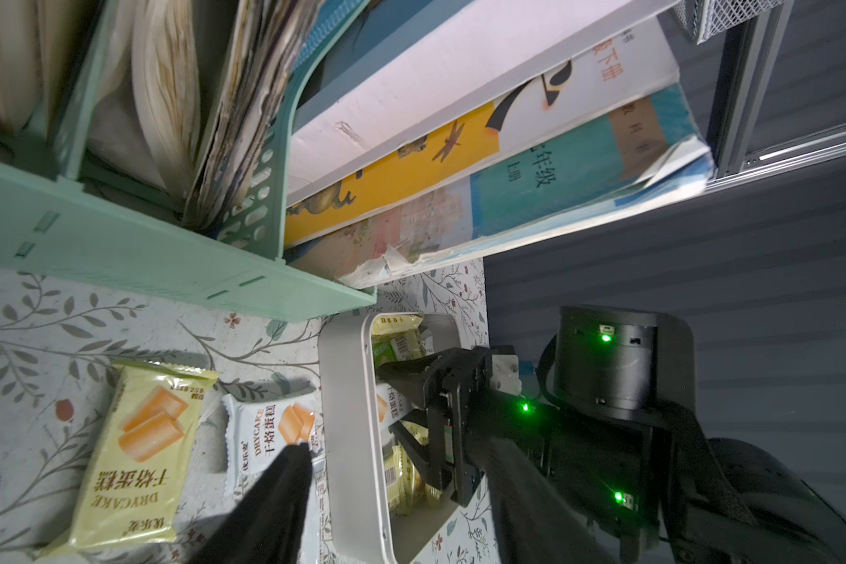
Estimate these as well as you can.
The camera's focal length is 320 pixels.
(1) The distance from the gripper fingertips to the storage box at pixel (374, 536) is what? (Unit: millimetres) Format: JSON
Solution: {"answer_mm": 197}
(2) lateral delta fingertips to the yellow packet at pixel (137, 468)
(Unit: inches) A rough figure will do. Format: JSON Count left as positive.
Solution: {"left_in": 5}
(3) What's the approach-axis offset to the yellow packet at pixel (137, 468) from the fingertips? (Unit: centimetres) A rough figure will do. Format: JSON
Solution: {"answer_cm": 4}
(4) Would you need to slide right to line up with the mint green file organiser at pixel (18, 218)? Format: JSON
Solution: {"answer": false}
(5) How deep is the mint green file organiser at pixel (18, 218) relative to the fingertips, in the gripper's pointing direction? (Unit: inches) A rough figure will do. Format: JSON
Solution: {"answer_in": 2}
